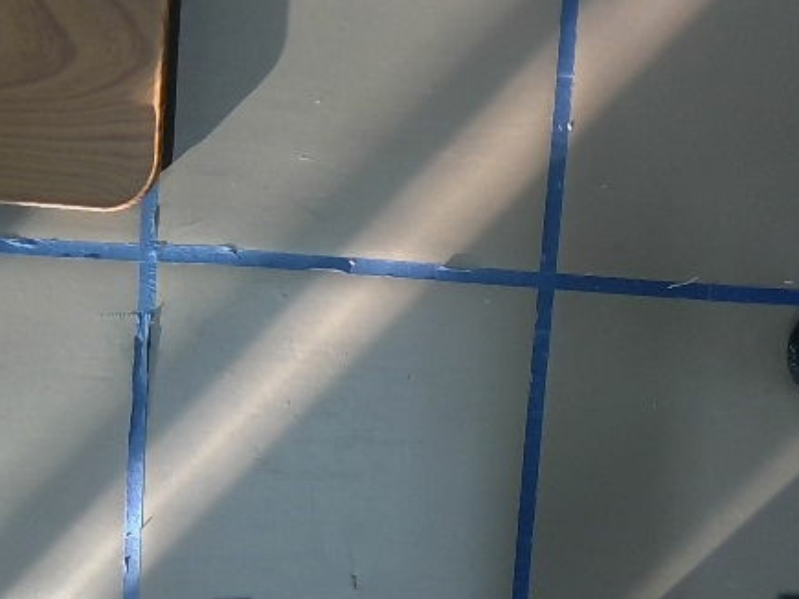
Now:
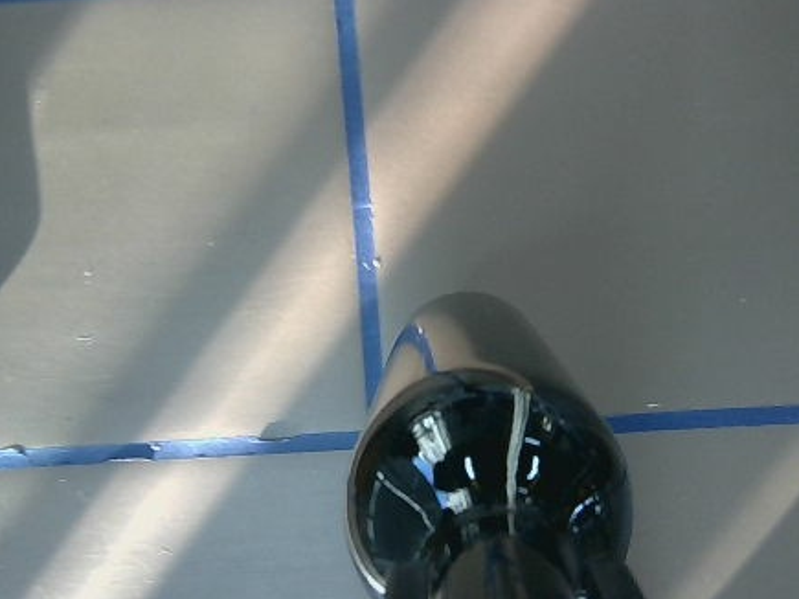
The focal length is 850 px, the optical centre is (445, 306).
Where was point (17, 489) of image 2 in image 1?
[223, 283]
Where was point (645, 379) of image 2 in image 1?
[786, 260]
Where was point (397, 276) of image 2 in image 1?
[585, 140]
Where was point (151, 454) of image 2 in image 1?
[348, 268]
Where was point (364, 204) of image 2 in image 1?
[567, 74]
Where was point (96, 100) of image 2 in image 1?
out of view
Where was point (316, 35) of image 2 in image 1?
out of view
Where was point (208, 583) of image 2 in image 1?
[378, 390]
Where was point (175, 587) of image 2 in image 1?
[349, 389]
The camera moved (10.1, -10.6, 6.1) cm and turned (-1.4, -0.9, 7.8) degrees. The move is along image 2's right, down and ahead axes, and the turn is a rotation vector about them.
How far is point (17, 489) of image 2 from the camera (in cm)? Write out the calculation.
Same point in image 1: (223, 283)
Lens distortion: small
Corrected for the turn = (223, 283) rotated by (1.4, 0.9, -7.8) degrees = (235, 292)
Shift in x = 235 - 17 = 218 px
Pixels from centre = 235 - 445 = -210 px
Depth = (focal length * move right - pixels from centre * move ahead) / shift = (850 * 10.1 - (-210) * 6.1) / 218 = (8585 - (-1281)) / 218 = 9866 / 218 = 45.3 cm
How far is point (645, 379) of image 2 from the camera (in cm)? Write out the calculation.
Same point in image 1: (786, 260)
Lens distortion: small
Corrected for the turn = (786, 260) rotated by (1.4, 0.9, -7.8) degrees = (791, 192)
Shift in y = 192 - 379 = -187 px
Pixels from centre = 192 - 306 = -114 px
Depth = (focal length * move down - pixels from centre * move ahead) / shift = (850 * (-10.6) - (-114) * 6.1) / (-187) = (-9010 - (-695.4)) / (-187) = -8314.6 / (-187) = 44.5 cm
